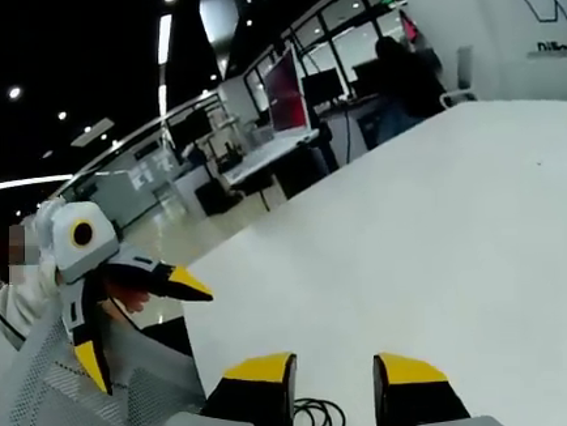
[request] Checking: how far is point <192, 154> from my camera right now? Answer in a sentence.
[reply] The depth of point <192, 154> is 306.7 centimetres.
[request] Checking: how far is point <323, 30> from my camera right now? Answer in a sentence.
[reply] The depth of point <323, 30> is 319.1 centimetres.
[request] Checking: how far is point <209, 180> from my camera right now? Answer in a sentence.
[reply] The depth of point <209, 180> is 309.2 centimetres.
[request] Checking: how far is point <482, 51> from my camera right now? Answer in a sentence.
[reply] The depth of point <482, 51> is 131.0 centimetres.
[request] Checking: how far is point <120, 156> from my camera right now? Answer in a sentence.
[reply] The depth of point <120, 156> is 416.4 centimetres.
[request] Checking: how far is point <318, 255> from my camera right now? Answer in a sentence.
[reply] The depth of point <318, 255> is 40.0 centimetres.
